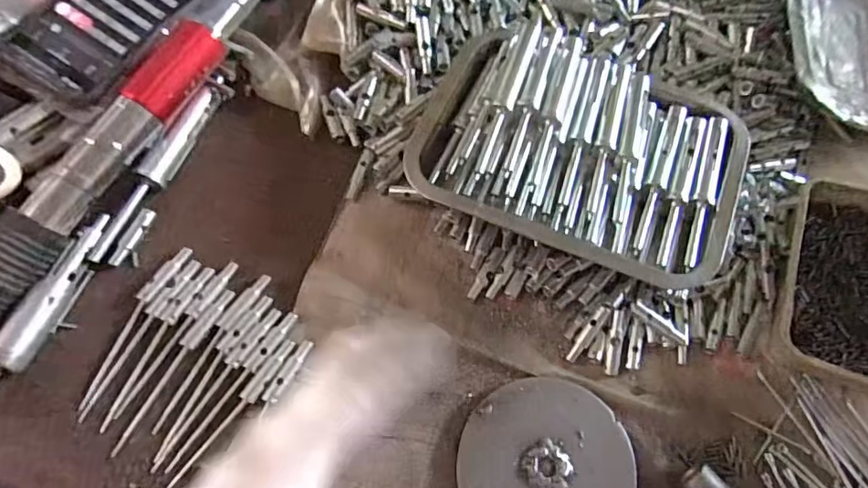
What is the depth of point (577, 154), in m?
0.400
